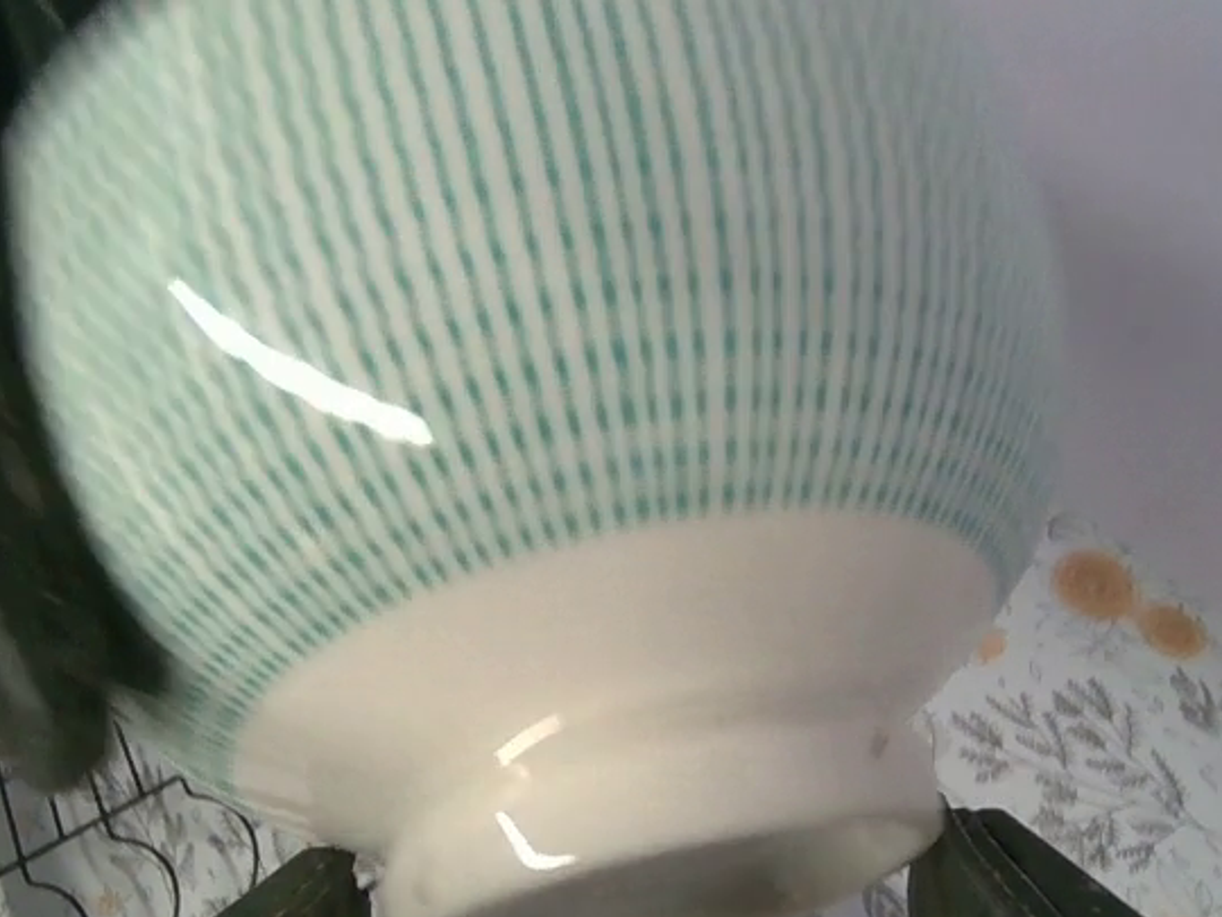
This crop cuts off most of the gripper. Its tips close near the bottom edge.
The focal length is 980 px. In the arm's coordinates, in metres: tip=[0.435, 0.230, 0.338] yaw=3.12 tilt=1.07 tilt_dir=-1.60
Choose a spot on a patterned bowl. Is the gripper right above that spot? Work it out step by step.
Patterned bowl: pixel (541, 306)
Spot straight below the gripper: (634, 897)
Offset right in the picture ≈ -0.005 m
Offset up in the picture ≈ 0.019 m
Picture right, in the arm's axes = (cos(yaw), sin(yaw)) = (cos(3.12), sin(3.12)) = (-1.000, 0.022)
Picture up, in the arm's axes = (-sin(yaw), cos(yaw)) = (-0.022, -1.000)
Move = offset right × picture right + offset up × picture up = -0.005 × (-1.000, 0.022) + 0.019 × (-0.022, -1.000) = (0.005, -0.019) m
Goal = tip + move = (0.435, 0.230) + (0.005, -0.019) = (0.440, 0.211) m
Distance to move = √(0.005² + (-0.019)²) = 0.01965 m
Lined up (within 0.02 m)? 0.01965 < 0.02, so yes
